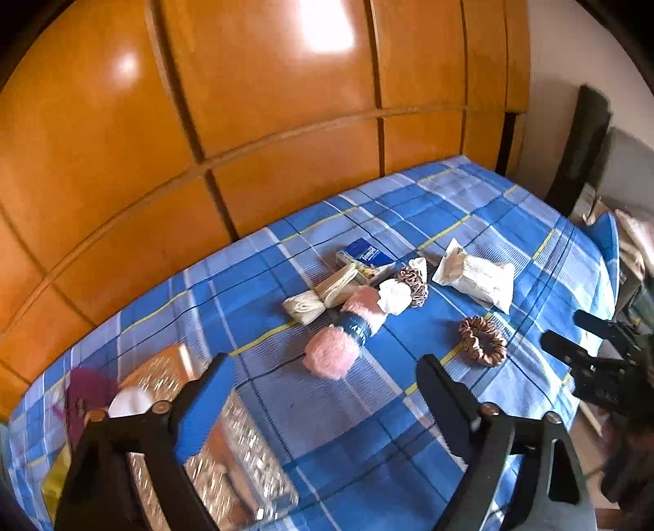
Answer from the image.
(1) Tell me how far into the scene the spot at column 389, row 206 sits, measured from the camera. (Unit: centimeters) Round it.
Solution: 47 centimeters
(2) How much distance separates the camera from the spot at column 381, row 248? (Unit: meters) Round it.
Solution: 0.40 meters
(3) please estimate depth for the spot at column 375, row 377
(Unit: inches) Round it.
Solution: 10 inches
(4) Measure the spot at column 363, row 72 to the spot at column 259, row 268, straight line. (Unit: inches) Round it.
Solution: 18 inches
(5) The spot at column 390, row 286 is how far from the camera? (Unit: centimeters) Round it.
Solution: 29 centimeters
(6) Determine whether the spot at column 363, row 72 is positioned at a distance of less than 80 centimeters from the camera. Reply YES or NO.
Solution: YES
